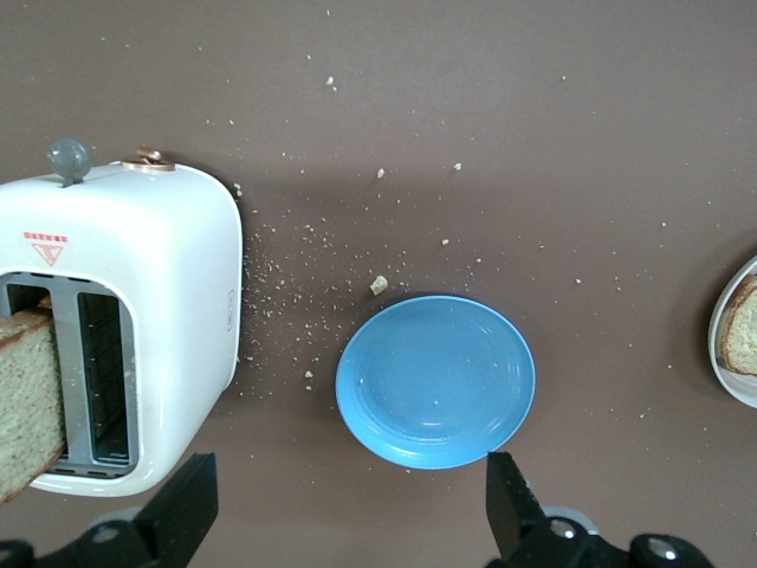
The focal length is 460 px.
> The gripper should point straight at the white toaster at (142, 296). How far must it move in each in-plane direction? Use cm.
13.6 centimetres to the left / 4.8 centimetres up
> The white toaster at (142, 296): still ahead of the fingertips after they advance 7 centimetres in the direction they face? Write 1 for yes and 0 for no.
1
